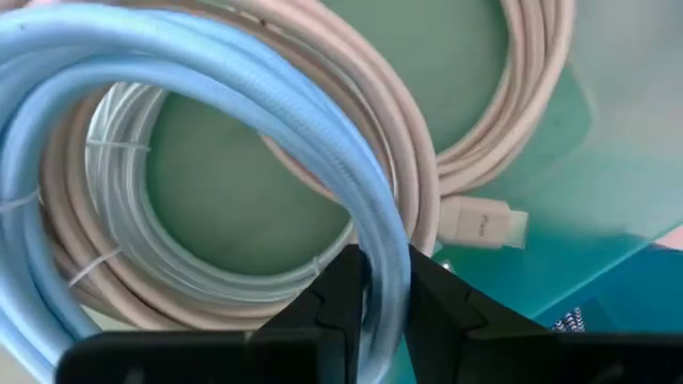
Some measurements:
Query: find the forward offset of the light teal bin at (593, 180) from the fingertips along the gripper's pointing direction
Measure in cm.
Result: approx. 6.7 centimetres
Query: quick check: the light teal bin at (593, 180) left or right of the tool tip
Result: right
